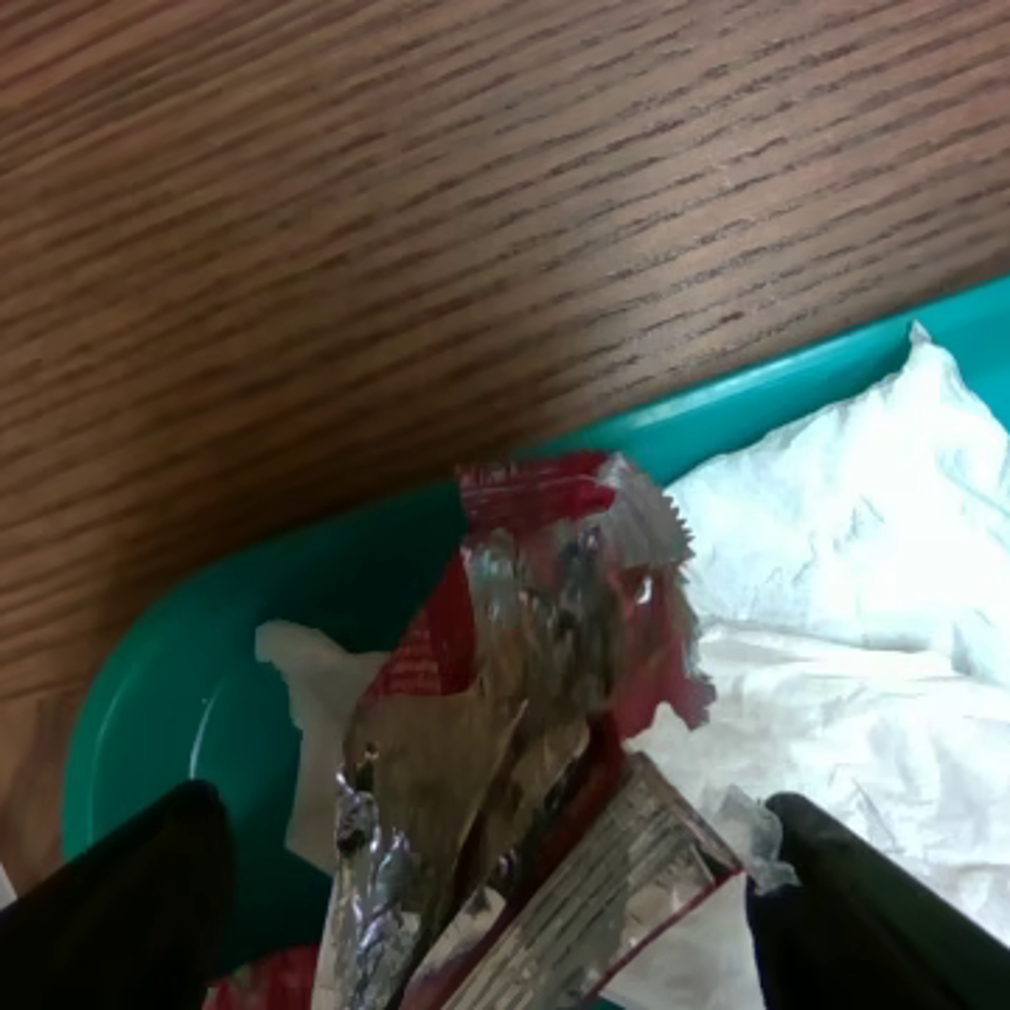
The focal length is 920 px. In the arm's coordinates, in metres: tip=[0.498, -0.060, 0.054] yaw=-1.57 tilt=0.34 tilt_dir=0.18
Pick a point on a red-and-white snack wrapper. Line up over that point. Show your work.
Red-and-white snack wrapper: at (537, 663)
Where the gripper would land: (485, 830)
Gap right in the image: about 0.005 m
Gap up in the image: about 0.020 m
Image right, in the arm's axes = (cos(yaw), sin(yaw)) = (cos(-1.57), sin(-1.57)) = (0.001, -1.000)
Image up, in the arm's axes = (-sin(yaw), cos(yaw)) = (1.000, 0.001)
Move = gap right * image right + gap up * image up = 0.005 * (0.001, -1.000) + 0.020 * (1.000, 0.001) = (0.020, -0.005) m
New position = tip + move = (0.498, -0.060) + (0.020, -0.005) = (0.518, -0.065) m
Distance to move = sqrt(0.020^2 + (-0.005)^2) = 0.021 m
Lined up before moving (within 0.02 m)? 0.021 >= 0.02, so no
